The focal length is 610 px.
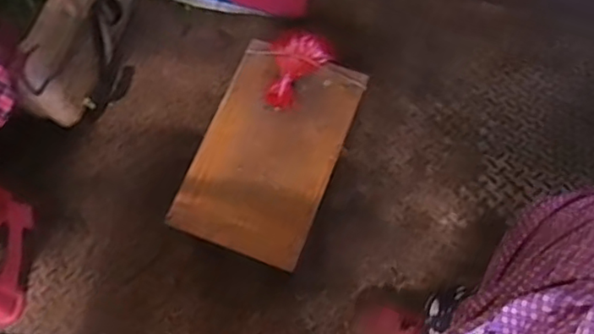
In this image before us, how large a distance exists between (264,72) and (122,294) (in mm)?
596

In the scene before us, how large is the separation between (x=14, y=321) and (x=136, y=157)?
0.468 meters

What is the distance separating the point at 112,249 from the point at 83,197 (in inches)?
5.83

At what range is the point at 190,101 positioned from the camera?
63.75 inches

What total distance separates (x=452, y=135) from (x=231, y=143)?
585mm

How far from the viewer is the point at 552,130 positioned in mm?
1550

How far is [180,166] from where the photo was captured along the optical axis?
1.564 m

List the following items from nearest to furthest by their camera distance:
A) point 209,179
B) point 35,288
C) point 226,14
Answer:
point 209,179 → point 35,288 → point 226,14

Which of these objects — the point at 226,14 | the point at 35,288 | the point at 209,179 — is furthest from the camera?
the point at 226,14

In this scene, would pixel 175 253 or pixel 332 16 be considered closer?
pixel 175 253

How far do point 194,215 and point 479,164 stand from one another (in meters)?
0.719

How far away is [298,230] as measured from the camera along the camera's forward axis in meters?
1.197

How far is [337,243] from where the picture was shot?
4.678ft

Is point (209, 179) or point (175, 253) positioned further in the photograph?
point (175, 253)

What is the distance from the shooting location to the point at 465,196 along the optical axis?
146.5 cm

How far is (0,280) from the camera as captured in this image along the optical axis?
1.298 meters

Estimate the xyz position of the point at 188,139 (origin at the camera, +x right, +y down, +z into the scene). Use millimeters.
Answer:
(-279, -70, 1584)

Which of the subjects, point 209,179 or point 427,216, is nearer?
point 209,179

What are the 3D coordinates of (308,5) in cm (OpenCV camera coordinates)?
(3.3, -45.3, 172.5)

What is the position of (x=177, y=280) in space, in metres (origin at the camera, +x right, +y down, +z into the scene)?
(-0.276, 0.263, 1.422)

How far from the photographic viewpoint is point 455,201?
1.459 metres

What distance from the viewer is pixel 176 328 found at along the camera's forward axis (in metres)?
1.361

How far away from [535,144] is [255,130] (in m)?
0.722
